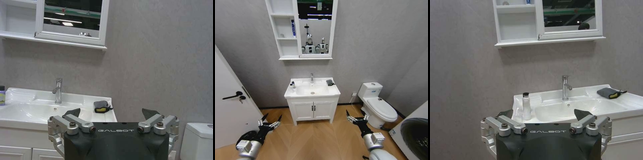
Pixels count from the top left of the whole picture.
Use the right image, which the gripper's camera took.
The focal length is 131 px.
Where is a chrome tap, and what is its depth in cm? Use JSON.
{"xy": [565, 87], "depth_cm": 97.6}
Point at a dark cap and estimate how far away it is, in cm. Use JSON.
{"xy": [525, 94], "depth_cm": 68.4}
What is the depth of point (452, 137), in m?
1.00
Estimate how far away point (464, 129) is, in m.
1.01
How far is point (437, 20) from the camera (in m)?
0.89
